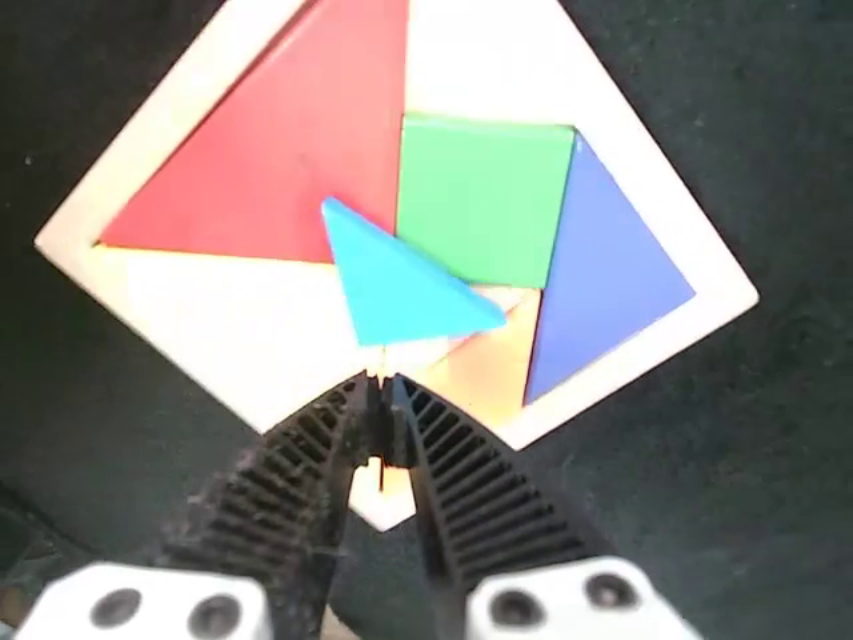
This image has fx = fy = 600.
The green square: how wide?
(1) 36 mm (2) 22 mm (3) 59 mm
1
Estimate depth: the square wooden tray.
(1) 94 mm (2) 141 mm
2
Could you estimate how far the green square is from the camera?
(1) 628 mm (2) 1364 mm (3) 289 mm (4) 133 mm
4
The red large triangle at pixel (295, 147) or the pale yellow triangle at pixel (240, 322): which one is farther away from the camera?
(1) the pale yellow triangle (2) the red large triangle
1
